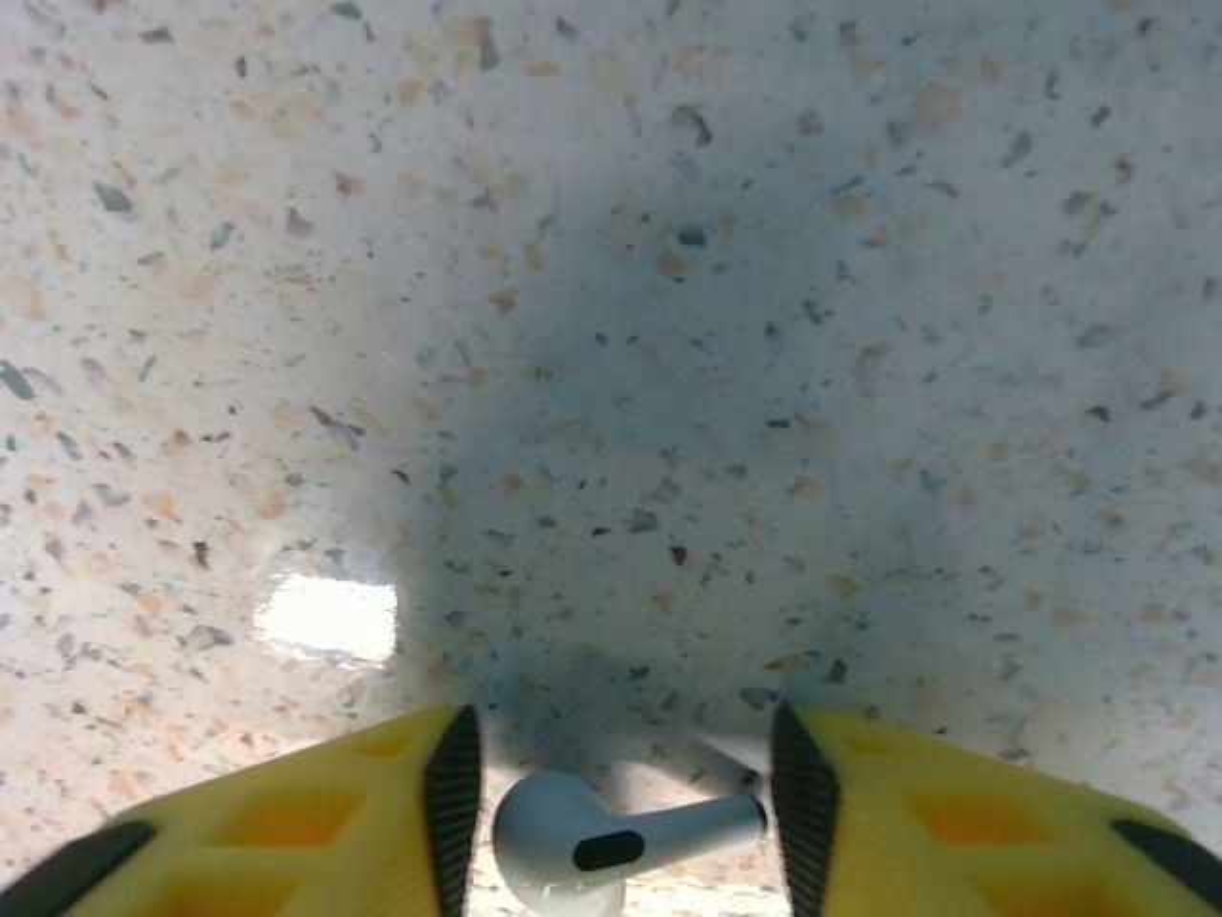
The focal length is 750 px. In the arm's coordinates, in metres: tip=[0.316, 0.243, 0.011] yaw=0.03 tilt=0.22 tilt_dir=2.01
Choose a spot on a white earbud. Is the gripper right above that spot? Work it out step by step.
White earbud: pixel (573, 841)
Going straight down, the gripper lands at: (624, 743)
Error right in the image ≈ -0.005 m
Error up in the image ≈ -0.004 m
Image right, in the arm's axes = (cos(yaw), sin(yaw)) = (cos(0.03), sin(0.03)) = (1.000, 0.030)
Image up, in the arm's axes = (-sin(yaw), cos(yaw)) = (-0.030, 1.000)
Move = error right · image right + error up · image up = -0.005 · (1.000, 0.030) + (-0.004) · (-0.030, 1.000) = (-0.005, -0.004) m
Target = tip + move = (0.316, 0.243) + (-0.005, -0.004) = (0.311, 0.239) m
Length of the move = √((-0.005)² + (-0.004)²) = 0.006 m
Lined up (within 0.02 m)? 0.006 < 0.02, so yes
